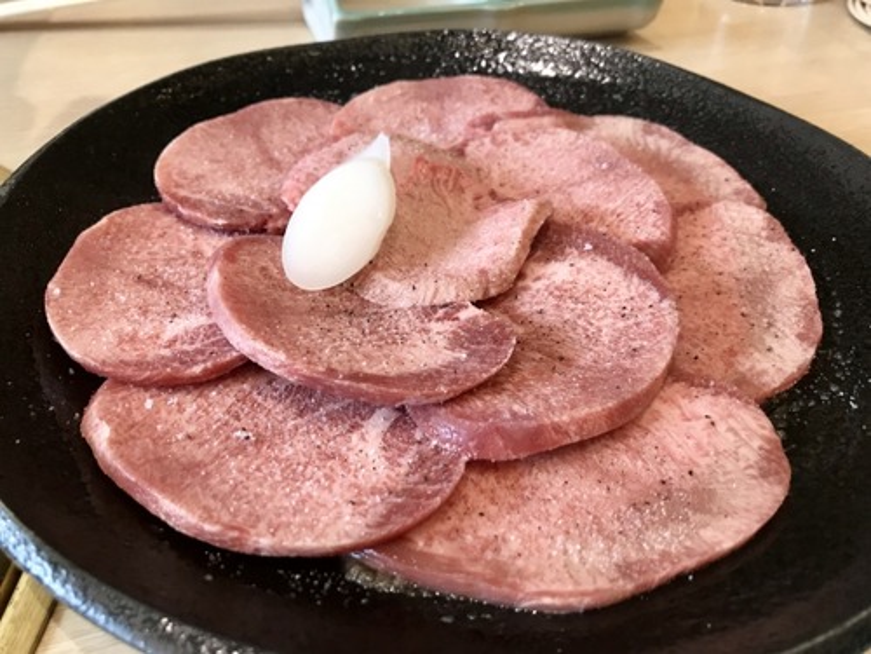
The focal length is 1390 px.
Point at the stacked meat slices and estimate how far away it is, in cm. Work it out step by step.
Position in the image: (448, 349)
Endpoints: (51, 323), (809, 365)
Apparent span = √((809 - 51)² + (365 - 323)²) = 759 px
True span ≈ 18.0 cm
Distance from the camera = focal length × true span / apparent span = 1390 × 18.0 / 759 = 33.0 cm
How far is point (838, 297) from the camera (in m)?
0.38
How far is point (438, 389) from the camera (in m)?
0.31
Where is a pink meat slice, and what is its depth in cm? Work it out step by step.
Position in the image: (603, 508)
Endpoints: (363, 560), (781, 452)
Apparent span = √((781 - 363)² + (560 - 452)²) = 432 px
True span ≈ 9.5 cm
Distance from the camera = focal length × true span / apparent span = 1390 × 9.5 / 432 = 30.6 cm
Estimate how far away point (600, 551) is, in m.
0.30
